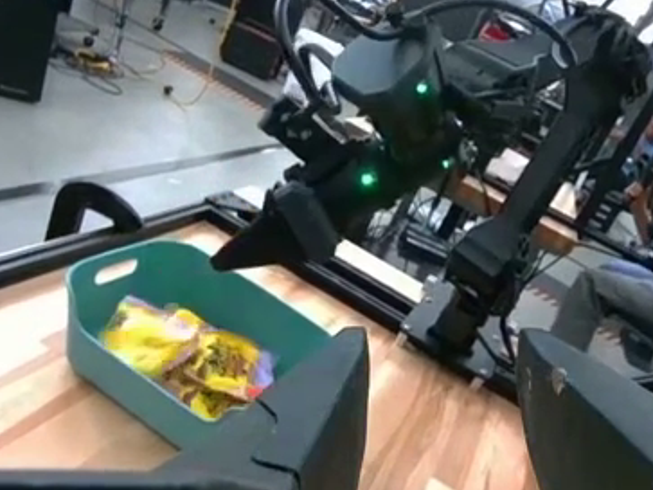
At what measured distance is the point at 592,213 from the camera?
1.945 meters

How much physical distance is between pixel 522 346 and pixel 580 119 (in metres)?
0.572

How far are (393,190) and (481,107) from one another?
0.089m

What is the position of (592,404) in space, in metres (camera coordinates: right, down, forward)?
(0.034, 0.020, 0.071)

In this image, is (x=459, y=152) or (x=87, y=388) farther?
(x=87, y=388)

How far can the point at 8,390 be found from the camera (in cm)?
45.2

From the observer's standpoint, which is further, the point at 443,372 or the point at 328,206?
the point at 443,372

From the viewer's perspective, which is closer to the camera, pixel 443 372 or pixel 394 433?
pixel 394 433

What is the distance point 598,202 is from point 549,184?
150.2 centimetres

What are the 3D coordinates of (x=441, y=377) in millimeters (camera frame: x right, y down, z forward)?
(140, 159, 689)

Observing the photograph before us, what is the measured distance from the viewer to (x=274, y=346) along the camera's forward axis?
54.6cm

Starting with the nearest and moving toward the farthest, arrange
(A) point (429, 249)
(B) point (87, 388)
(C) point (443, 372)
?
(B) point (87, 388)
(C) point (443, 372)
(A) point (429, 249)

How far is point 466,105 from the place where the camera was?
41.5 centimetres

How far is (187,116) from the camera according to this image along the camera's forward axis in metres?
4.164

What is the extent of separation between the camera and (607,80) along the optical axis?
574 millimetres

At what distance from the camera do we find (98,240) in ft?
2.116

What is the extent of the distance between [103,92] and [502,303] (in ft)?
12.319

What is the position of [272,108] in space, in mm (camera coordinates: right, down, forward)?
(-38, -99, 435)

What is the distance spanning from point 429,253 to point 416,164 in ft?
8.022

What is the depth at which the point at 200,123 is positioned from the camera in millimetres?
4116

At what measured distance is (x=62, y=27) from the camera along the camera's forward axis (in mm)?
4359

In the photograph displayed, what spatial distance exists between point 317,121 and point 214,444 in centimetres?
38.1

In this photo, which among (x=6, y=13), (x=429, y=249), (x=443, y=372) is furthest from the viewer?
(x=6, y=13)
